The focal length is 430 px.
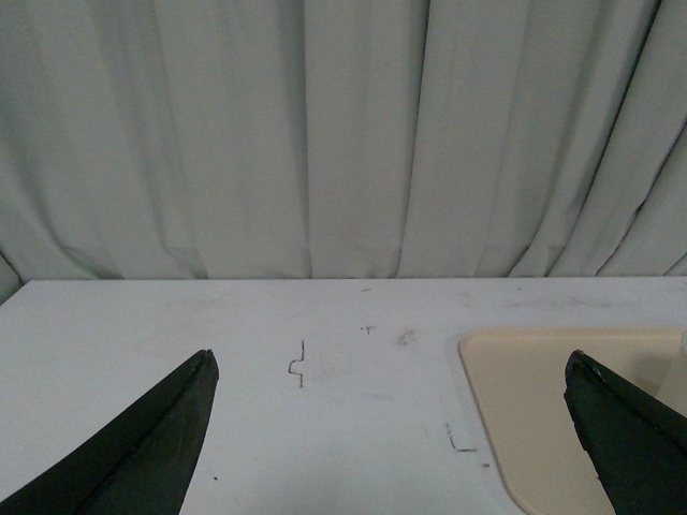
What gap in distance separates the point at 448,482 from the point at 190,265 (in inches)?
16.41

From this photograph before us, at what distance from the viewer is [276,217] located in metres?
0.53

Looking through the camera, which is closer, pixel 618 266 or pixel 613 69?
pixel 613 69

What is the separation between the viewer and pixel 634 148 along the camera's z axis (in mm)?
465

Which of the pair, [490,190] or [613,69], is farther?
[490,190]

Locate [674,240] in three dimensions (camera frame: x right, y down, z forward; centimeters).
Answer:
(44.1, -3.0, 56.4)

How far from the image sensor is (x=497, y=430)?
381 millimetres

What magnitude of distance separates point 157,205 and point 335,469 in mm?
367

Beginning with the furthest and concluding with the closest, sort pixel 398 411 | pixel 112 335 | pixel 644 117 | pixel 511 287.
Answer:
pixel 511 287, pixel 112 335, pixel 644 117, pixel 398 411

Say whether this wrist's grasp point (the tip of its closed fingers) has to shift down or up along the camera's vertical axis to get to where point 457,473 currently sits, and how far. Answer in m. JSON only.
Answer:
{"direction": "down", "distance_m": 0.150}

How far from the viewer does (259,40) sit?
1.367 feet

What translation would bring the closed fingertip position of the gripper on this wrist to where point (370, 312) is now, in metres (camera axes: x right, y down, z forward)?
(0.026, 0.040, 0.435)

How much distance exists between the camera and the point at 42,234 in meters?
0.55

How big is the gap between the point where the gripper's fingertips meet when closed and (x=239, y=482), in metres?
0.30

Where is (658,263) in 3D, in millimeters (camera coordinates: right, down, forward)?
(439, -1, 590)

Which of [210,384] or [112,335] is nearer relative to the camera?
[210,384]

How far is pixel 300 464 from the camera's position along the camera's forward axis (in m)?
0.36

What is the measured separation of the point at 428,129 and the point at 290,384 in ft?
1.00

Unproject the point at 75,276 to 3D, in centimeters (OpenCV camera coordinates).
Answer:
(-37.7, 1.8, 60.0)

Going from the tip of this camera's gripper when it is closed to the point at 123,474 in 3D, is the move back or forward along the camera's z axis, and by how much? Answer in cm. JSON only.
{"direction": "back", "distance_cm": 3.6}

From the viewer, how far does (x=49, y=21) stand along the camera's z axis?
15.79 inches

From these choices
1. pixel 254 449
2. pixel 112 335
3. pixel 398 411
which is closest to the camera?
pixel 254 449

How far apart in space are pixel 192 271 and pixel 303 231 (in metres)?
0.17

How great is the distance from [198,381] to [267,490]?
0.965ft

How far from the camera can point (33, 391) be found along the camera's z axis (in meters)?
0.43

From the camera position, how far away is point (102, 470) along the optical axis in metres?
0.06

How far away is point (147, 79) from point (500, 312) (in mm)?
484
